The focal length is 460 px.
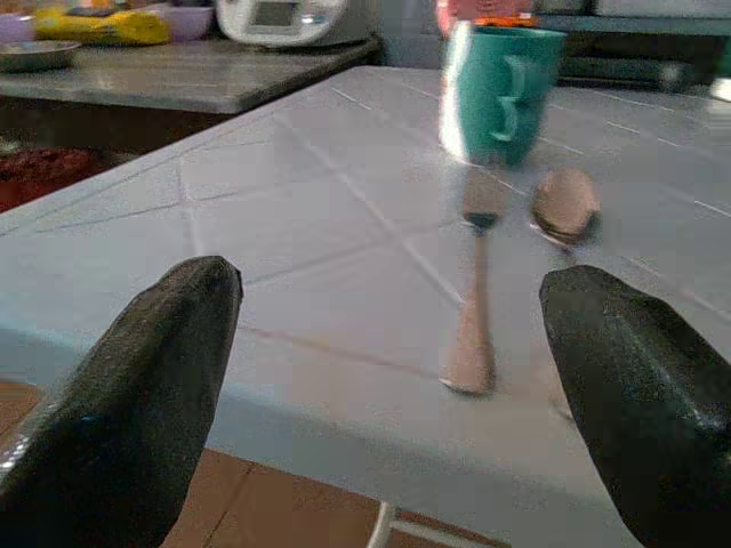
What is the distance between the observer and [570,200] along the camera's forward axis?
0.879 ft

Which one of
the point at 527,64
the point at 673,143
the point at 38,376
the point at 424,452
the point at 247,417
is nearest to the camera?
the point at 424,452

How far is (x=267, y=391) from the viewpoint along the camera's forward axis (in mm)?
163

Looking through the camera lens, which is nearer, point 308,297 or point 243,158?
point 308,297

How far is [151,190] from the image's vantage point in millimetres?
314

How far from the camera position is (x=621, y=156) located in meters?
0.386

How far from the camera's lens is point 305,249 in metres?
0.248

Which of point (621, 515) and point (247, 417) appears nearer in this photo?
point (621, 515)

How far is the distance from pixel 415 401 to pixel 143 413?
0.112 meters

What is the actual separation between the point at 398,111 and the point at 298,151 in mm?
175

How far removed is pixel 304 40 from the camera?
85.1 centimetres

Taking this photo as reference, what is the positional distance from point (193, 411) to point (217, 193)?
0.256 metres

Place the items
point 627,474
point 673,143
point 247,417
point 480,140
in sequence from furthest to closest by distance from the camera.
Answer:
point 673,143, point 480,140, point 247,417, point 627,474

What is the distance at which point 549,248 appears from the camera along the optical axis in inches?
9.88

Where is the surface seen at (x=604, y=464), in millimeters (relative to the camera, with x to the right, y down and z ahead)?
(40, 33, 77)

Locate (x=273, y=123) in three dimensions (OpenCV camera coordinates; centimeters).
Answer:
(-9.2, -14.4, 46.8)

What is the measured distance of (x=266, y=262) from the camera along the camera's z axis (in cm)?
23.6

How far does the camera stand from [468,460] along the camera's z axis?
0.457 feet

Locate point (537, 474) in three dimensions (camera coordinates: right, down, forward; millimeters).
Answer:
(50, 61, 135)

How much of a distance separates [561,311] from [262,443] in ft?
0.390

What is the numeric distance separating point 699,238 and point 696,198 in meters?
0.068

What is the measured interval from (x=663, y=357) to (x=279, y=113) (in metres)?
0.496

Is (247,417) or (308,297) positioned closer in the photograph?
(247,417)
